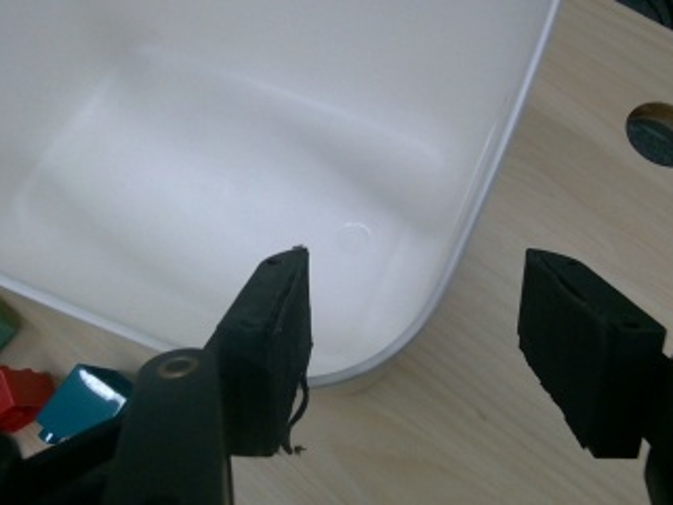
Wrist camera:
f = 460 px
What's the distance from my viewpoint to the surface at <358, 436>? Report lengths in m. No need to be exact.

0.23

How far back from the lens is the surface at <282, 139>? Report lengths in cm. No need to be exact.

28

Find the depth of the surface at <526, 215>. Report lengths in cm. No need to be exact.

27

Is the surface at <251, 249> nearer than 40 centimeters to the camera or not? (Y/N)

Y

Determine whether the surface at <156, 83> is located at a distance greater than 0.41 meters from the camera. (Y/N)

N

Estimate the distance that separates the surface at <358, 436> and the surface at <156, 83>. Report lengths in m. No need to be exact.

0.25

